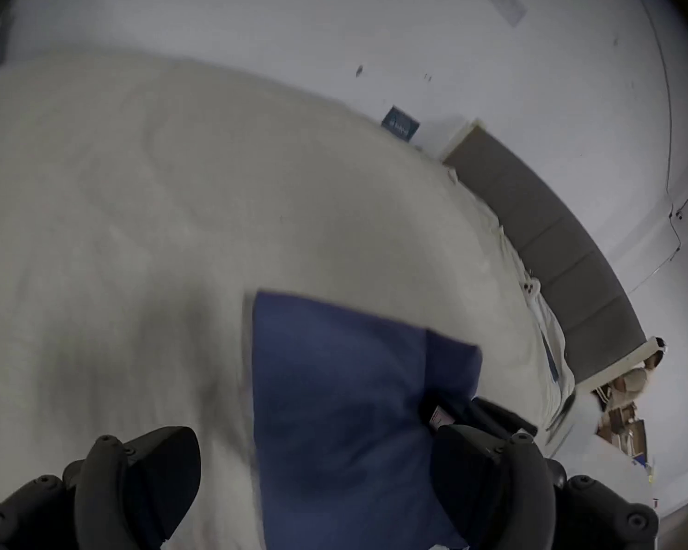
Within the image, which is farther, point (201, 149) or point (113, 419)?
point (201, 149)

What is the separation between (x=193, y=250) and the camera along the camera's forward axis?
18.0 centimetres

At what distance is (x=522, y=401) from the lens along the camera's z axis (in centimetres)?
35.8

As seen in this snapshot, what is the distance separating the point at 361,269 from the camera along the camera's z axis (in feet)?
0.939

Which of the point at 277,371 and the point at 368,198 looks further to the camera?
the point at 368,198

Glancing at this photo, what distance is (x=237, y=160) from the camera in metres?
0.285

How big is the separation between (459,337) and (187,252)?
1.094 ft

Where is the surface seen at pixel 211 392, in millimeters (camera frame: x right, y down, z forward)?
(-78, 68, 130)

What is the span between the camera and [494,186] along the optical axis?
93.7 cm

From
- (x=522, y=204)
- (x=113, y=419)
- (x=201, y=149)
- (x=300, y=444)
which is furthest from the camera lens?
(x=522, y=204)

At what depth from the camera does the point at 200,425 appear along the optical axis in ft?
0.377

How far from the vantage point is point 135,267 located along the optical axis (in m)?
0.144

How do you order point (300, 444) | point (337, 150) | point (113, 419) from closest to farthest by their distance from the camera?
1. point (113, 419)
2. point (300, 444)
3. point (337, 150)

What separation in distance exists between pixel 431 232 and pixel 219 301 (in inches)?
16.30

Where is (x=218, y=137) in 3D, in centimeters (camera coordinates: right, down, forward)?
(-16.0, -18.8, 29.4)

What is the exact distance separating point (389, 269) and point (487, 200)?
88.3cm

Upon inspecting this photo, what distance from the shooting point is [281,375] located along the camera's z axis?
15.9 cm

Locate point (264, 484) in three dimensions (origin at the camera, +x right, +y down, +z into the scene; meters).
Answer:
(-0.044, 0.122, 0.115)

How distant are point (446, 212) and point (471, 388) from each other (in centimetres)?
51.4

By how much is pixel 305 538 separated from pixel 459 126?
153.5cm

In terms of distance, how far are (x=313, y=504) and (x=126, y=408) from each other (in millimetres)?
126

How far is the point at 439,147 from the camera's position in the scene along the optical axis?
1242mm

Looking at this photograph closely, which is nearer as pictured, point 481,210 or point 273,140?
point 273,140
